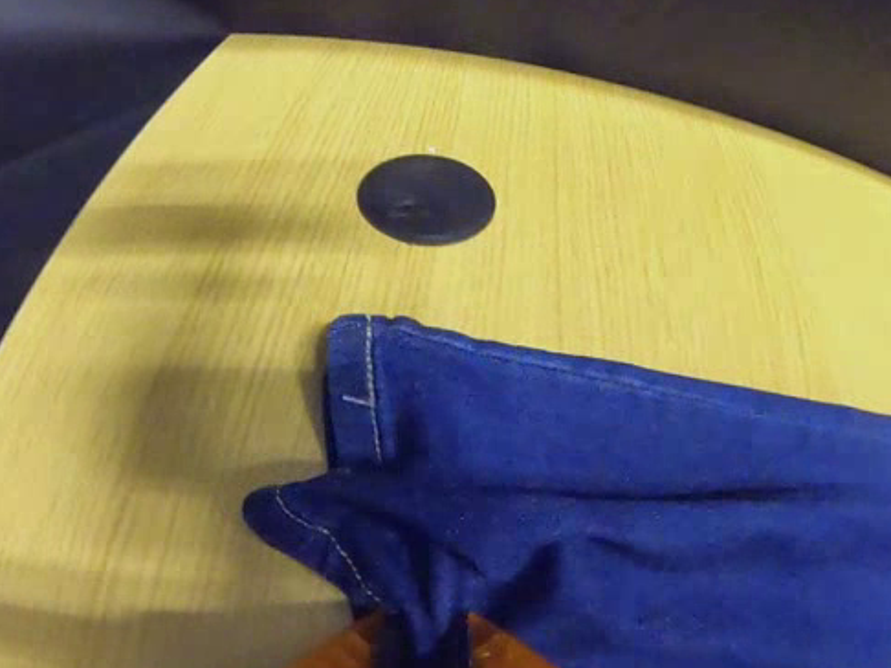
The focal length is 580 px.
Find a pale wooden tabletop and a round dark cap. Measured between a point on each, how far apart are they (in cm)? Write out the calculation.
Pale wooden tabletop: at (723, 243), depth ~ 23.4 cm
Round dark cap: at (428, 200), depth ~ 23.3 cm
Offset across the image ~ 13.3 cm
Depth offset = 23.4 - 23.3 = 0.1 cm
Distance = sqrt(offset across the image**2 + depth offset**2) = sqrt(13.3**2 + 0.1**2) = 13.3 cm
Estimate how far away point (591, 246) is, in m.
0.227
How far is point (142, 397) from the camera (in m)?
0.185
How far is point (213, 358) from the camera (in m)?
0.194
